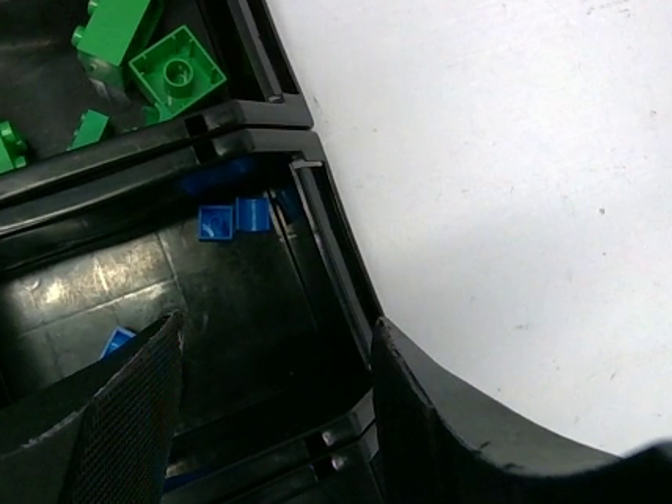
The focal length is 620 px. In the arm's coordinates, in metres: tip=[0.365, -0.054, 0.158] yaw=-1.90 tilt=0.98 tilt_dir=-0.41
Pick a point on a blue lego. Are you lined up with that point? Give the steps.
Blue lego: at (215, 226)
Where the gripper would land if lowered straight down: (249, 319)
Error right in the image ≈ -0.017 m
Error up in the image ≈ 0.043 m
Image right, in the arm's axes = (cos(yaw), sin(yaw)) = (cos(-1.90), sin(-1.90)) = (-0.323, -0.946)
Image up, in the arm's axes = (-sin(yaw), cos(yaw)) = (0.946, -0.323)
Move = error right × image right + error up × image up = -0.017 × (-0.323, -0.946) + 0.043 × (0.946, -0.323) = (0.046, 0.002) m
Target = tip + move = (0.365, -0.054) + (0.046, 0.002) = (0.411, -0.052) m
Distance to move = √(0.046² + 0.002²) = 0.046 m
Lined up (within 0.02 m)? 0.046 ≥ 0.02, so no
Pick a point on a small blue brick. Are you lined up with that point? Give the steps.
Small blue brick: at (250, 209)
Where the gripper would land if lowered straight down: (249, 319)
Error right in the image ≈ -0.001 m
Error up in the image ≈ 0.052 m
Image right, in the arm's axes = (cos(yaw), sin(yaw)) = (cos(-1.90), sin(-1.90)) = (-0.323, -0.946)
Image up, in the arm's axes = (-sin(yaw), cos(yaw)) = (0.946, -0.323)
Move = error right × image right + error up × image up = -0.001 × (-0.323, -0.946) + 0.052 × (0.946, -0.323) = (0.050, -0.016) m
Target = tip + move = (0.365, -0.054) + (0.050, -0.016) = (0.415, -0.070) m
Distance to move = √(0.050² + (-0.016)²) = 0.052 m
Lined up (within 0.02 m)? 0.052 ≥ 0.02, so no
